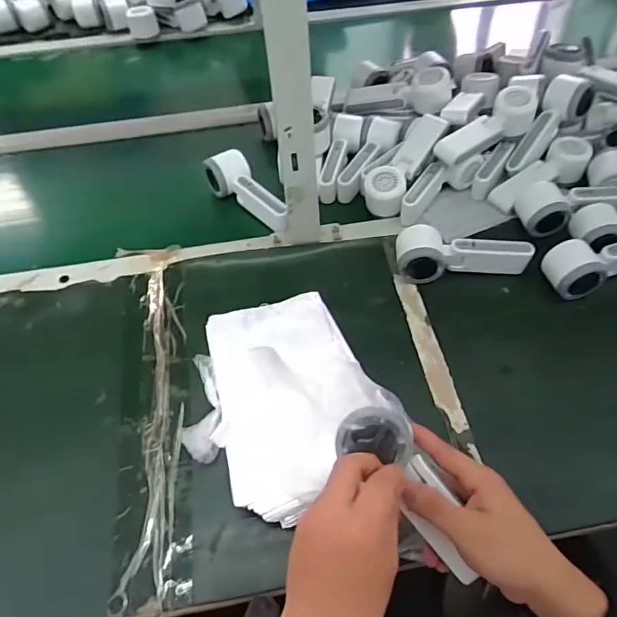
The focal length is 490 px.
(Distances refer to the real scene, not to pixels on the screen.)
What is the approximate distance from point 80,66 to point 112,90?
10.8cm

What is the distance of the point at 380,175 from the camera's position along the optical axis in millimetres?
677

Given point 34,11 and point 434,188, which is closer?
point 434,188

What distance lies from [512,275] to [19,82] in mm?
1645

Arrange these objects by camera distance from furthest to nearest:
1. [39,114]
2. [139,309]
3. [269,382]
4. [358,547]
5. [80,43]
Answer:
[39,114]
[80,43]
[139,309]
[269,382]
[358,547]

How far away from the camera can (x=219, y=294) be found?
60.6cm

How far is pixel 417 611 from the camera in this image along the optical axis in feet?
1.78

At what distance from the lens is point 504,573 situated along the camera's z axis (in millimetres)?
334

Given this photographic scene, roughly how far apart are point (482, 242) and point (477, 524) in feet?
1.20

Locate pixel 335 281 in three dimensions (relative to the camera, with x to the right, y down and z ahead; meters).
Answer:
(0.036, -0.035, 0.631)

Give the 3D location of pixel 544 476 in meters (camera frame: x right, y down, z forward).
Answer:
(0.263, 0.187, 0.529)

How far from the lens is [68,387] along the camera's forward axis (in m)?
0.57

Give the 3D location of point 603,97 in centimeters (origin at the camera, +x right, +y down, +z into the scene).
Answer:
(44.1, -31.6, 72.6)

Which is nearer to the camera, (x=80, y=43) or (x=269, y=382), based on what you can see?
(x=269, y=382)

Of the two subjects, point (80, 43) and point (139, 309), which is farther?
point (80, 43)

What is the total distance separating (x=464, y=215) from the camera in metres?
0.73

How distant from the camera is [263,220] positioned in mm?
712

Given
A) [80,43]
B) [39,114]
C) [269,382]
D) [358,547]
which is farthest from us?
[39,114]

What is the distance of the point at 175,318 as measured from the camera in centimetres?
60.3

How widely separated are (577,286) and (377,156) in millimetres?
336

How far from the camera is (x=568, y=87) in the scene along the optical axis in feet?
2.25

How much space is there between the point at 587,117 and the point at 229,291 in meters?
0.60

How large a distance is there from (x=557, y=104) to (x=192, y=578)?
0.75 m
